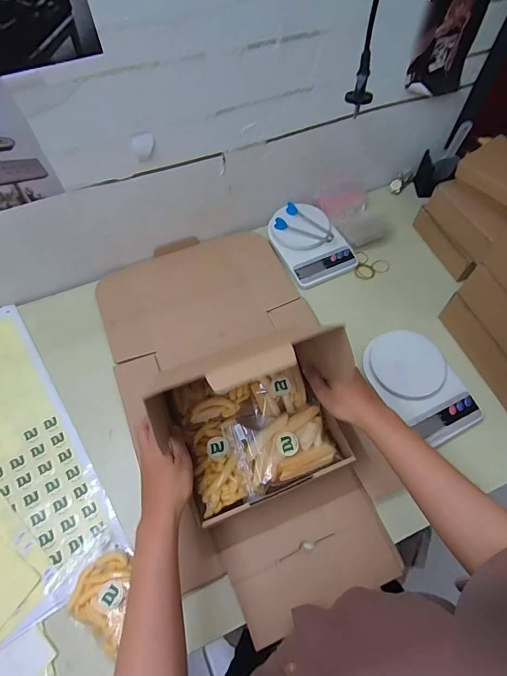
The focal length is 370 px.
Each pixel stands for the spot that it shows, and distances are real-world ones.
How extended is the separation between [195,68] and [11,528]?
66.2 centimetres

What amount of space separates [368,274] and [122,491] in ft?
1.845

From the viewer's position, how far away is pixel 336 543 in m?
0.484

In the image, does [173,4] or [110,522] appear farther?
[110,522]

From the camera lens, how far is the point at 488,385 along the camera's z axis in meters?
0.592

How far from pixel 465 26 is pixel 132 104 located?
1.797 feet

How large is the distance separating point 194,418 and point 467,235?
0.554 m

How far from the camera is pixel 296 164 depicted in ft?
2.486

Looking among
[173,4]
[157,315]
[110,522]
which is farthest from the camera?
[157,315]

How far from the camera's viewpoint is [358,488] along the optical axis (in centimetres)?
51.3

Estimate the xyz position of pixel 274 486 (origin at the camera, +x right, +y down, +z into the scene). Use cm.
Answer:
(2.6, 18.5, 46.1)

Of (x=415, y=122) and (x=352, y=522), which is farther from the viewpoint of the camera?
(x=415, y=122)

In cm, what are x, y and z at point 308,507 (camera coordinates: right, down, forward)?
(7.4, 22.9, 50.1)

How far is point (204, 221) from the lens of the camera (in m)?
0.720

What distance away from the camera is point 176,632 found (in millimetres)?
332

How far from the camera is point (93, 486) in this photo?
1.743ft

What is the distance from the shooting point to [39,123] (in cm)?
47.1

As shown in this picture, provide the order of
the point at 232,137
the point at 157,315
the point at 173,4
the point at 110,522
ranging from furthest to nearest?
1. the point at 157,315
2. the point at 232,137
3. the point at 110,522
4. the point at 173,4

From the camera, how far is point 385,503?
0.508 m

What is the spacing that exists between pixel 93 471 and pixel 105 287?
1.043ft

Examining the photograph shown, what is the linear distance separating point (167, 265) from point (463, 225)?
1.781 feet

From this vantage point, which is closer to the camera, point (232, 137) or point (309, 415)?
point (309, 415)

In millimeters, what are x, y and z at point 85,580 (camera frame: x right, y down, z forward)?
(-208, 302, 460)
